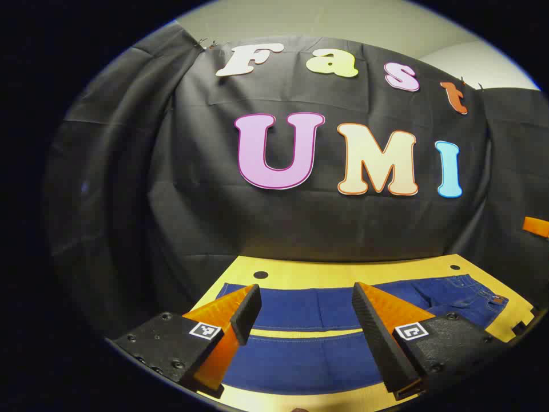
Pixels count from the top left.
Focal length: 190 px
1. Find the distance between the spot at pixel (429, 164) and the camera.
[A] 305cm
[B] 94cm
[C] 169cm
[D] 52cm
[D]
2. Verify: the jeans at (310, 309) has smaller depth from the camera than the spot at pixel (180, 272).
[A] No
[B] Yes
[B]
3. Based on this photo, what's the distance between the jeans at (310, 309) and the table at (310, 270)?
[A] 9cm
[B] 6cm
[C] 15cm
[D] 25cm
[D]
4. Between the spot at pixel (237, 260) and the spot at pixel (405, 195), what's closest to the camera?
[A] the spot at pixel (405, 195)
[B] the spot at pixel (237, 260)
[A]
5. I want to know how far the table at (310, 270) is from the camera.
[A] 136cm
[B] 64cm
[B]
6. What's the depth of the spot at pixel (306, 242) in this frame?
[A] 104cm
[B] 28cm
[C] 67cm
[D] 43cm
[C]
7. distance camera the spot at pixel (255, 235)
[A] 222cm
[B] 69cm
[C] 124cm
[B]
